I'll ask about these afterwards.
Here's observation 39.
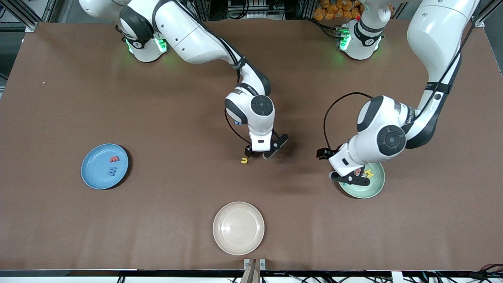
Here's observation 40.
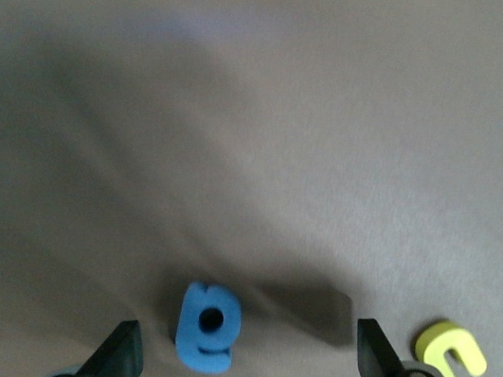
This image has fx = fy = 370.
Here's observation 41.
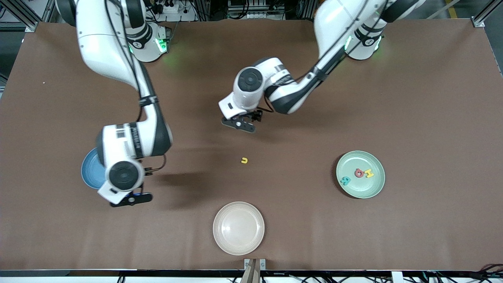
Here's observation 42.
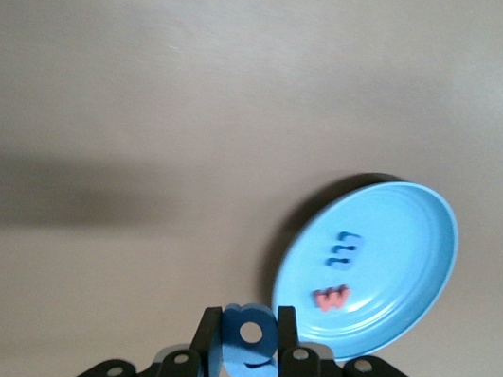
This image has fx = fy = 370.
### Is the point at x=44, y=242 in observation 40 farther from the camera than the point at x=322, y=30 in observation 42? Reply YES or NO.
NO.

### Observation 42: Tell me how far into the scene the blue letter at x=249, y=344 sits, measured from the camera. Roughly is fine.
0.15 m.

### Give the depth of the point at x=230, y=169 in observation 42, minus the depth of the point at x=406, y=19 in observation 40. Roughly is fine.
0.13 m.

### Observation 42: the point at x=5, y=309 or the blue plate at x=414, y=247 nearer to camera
The point at x=5, y=309.

